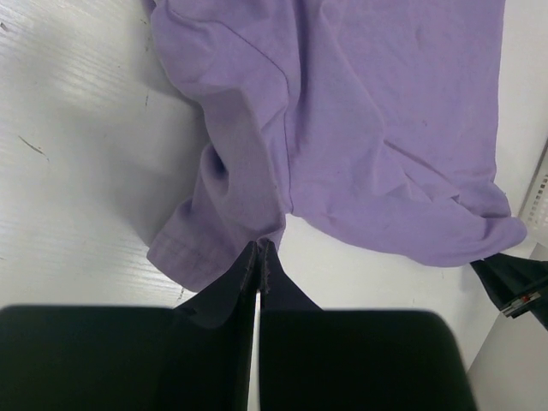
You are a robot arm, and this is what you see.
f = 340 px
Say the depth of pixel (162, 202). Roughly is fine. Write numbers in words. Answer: two hundred thirty-five millimetres
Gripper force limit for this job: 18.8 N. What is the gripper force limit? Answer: 18.8 N
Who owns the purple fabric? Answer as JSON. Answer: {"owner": null, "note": "can't tell from the photo"}
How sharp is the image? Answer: Slightly soft and grainy
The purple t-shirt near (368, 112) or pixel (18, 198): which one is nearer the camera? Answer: pixel (18, 198)
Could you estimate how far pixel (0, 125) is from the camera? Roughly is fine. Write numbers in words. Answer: one hundred seventy-three millimetres
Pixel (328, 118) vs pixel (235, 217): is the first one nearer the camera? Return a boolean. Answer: false
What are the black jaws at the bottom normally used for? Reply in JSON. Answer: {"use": "gripping and holding objects"}
